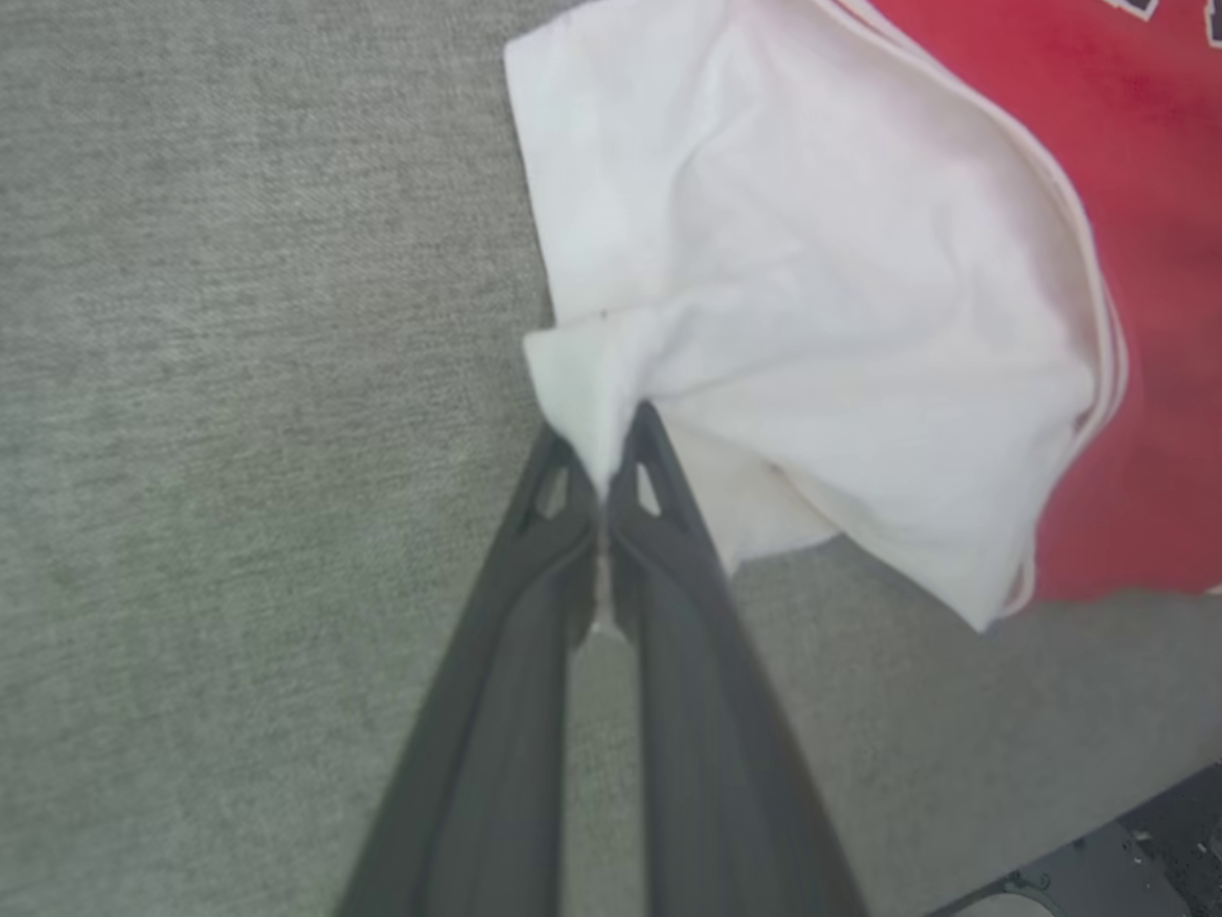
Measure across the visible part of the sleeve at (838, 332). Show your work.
Real span: about 13.2 cm
Opposite edges: (507, 71), (1047, 497)
Span in pixels = sqrt((1047 - 507)^2 + (497 - 71)^2) = 688 px
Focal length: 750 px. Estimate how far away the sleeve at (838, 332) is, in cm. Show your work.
Depth = focal length * real span / span in pixels = 750 * 13.2 / 688 = 14.4 cm
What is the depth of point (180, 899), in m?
0.11
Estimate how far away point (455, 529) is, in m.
0.13
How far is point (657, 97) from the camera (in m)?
0.14
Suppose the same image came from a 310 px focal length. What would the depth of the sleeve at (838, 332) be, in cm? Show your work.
Depth = focal length * real span / span in pixels = 310 * 13.2 / 688 = 5.9 cm
